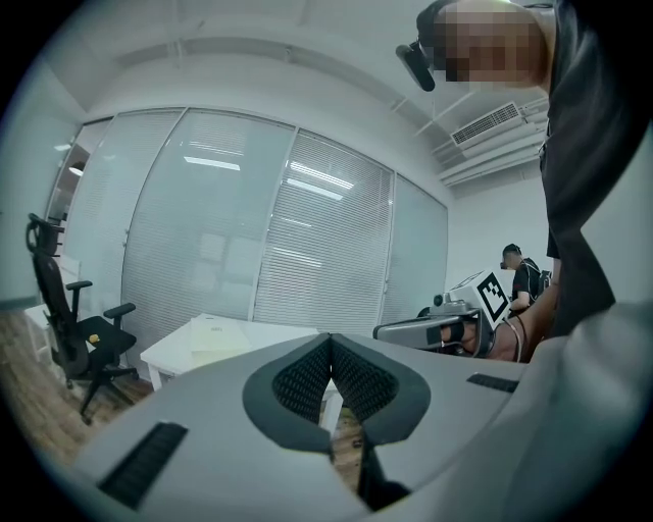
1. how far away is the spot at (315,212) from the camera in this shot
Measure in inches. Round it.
The camera is 44 in from the spot at (315,212).
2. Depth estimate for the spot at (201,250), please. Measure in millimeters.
It's about 837 mm away.
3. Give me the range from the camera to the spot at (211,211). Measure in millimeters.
Roughly 863 mm from the viewpoint.
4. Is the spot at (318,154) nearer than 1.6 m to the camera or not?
yes
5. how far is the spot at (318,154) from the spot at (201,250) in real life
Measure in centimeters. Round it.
I get 116 cm.
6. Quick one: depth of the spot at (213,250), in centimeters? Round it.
It's 87 cm away.
